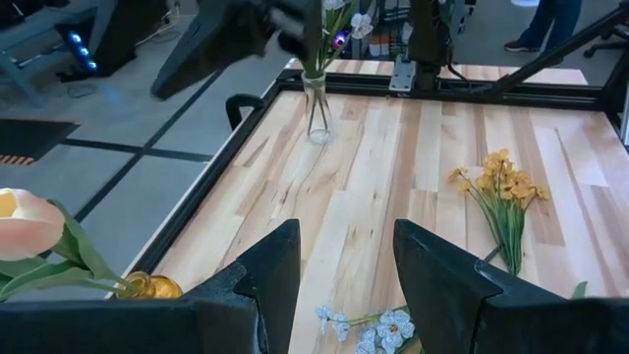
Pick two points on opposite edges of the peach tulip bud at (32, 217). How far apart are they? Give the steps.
Real span ≈ 3.2 cm
Edges: (32, 194), (32, 257)
Span in the image = 257 − 194 = 63 px
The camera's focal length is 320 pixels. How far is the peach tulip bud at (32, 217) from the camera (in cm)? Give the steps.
Depth = focal length × real span / span in the image = 320 × 3.2 / 63 = 16.3 cm
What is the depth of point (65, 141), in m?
2.383
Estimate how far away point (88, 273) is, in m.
0.226
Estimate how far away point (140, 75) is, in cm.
307.7
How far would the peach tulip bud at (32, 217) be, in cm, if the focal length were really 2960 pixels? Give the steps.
Depth = focal length × real span / span in the image = 2960 × 3.2 / 63 = 150.3 cm
